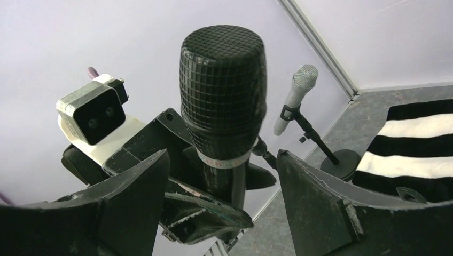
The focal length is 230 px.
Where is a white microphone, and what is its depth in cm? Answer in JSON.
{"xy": [304, 77], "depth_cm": 45.9}
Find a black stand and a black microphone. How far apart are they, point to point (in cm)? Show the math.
Black stand: pixel (340, 169), depth ≈ 59.7 cm
Black microphone: pixel (222, 64), depth ≈ 9.1 cm
Offset in the image plane ≈ 32.8 cm
Depth offset = 59.7 − 9.1 = 50.6 cm
Distance = √(offset in the image plane² + depth offset²) = √(32.8² + 50.6²) = 60.3 cm
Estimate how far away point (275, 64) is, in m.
0.77
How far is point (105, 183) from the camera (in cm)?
9.1
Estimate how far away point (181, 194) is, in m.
0.17
